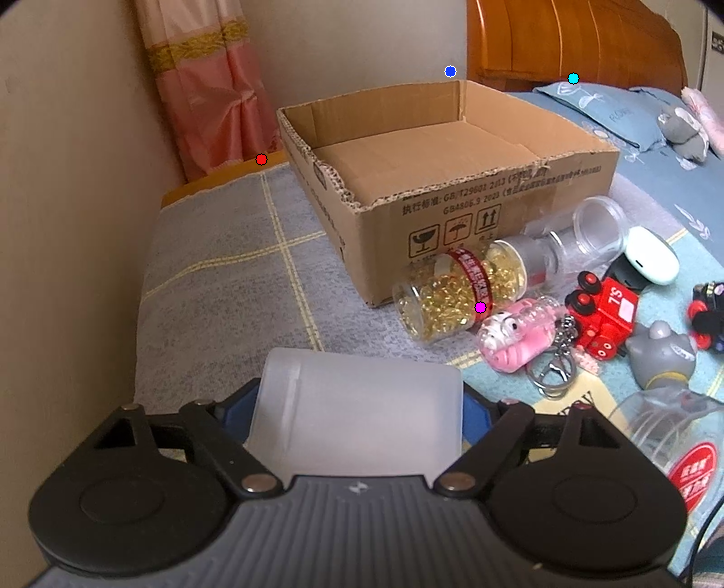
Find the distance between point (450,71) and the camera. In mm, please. 946
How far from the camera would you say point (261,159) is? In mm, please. 383
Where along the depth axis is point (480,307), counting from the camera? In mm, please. 173
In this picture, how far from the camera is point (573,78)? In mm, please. 849
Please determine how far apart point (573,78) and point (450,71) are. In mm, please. 490
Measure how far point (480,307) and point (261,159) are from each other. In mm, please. 336
